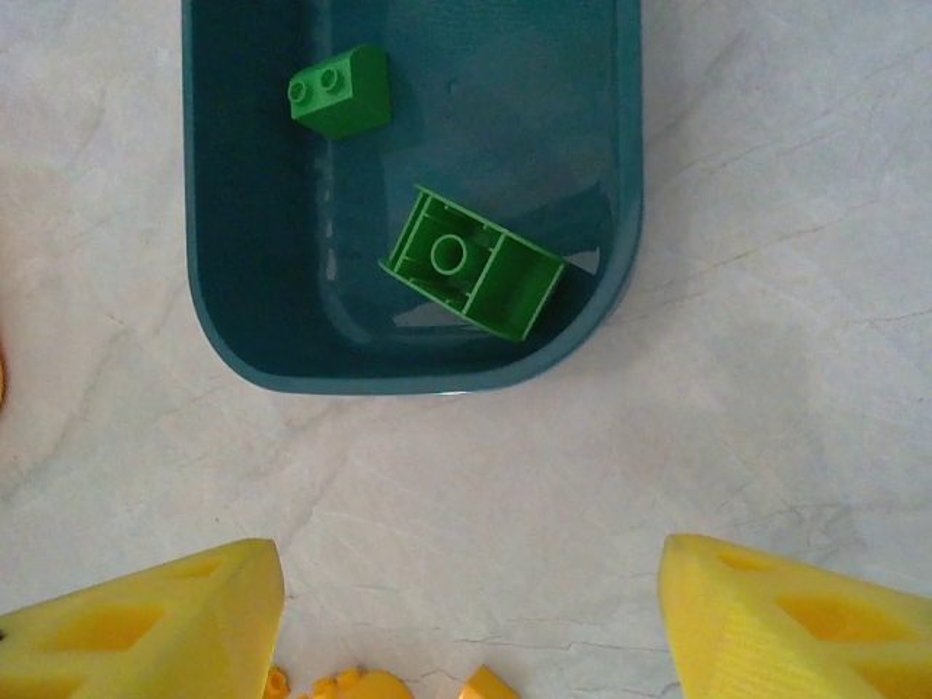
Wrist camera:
Operator: How far does the green brick seen at 341,95 sit to either side of the jaws? Roughly is fine.
Robot: Estimate: 5 cm to the left.
Operator: how much further does the gripper need to advance to be level with the green brick seen at 341,95
Roughly is fine.
Robot: 18 cm or so.
